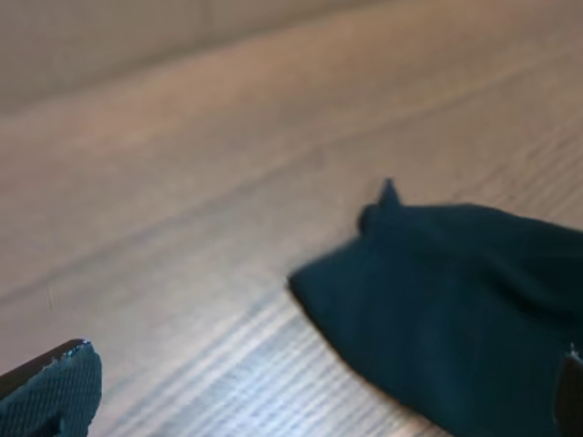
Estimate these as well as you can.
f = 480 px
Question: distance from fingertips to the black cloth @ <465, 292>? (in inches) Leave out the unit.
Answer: 11.9

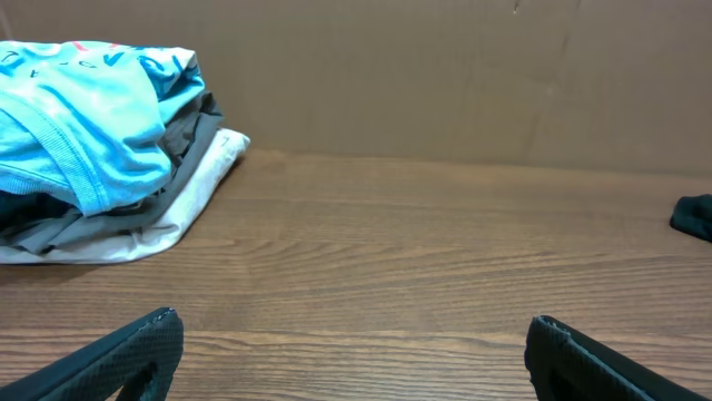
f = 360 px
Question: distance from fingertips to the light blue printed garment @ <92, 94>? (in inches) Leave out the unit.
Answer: 13.0

